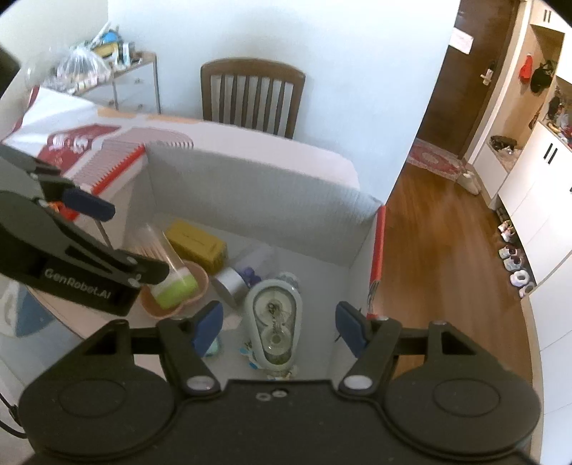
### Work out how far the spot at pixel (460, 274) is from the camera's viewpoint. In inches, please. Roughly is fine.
53 inches

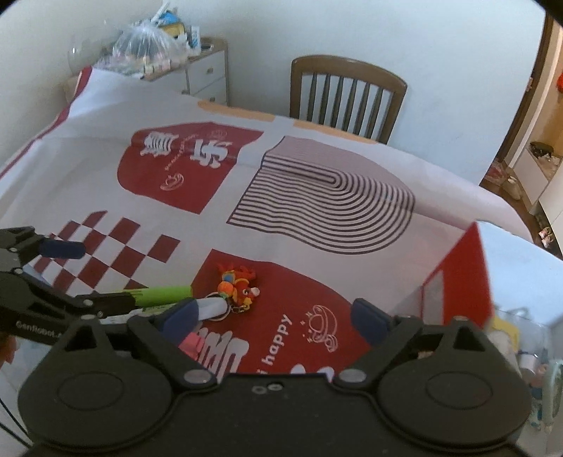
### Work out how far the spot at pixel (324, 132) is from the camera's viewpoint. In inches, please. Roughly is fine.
17 inches

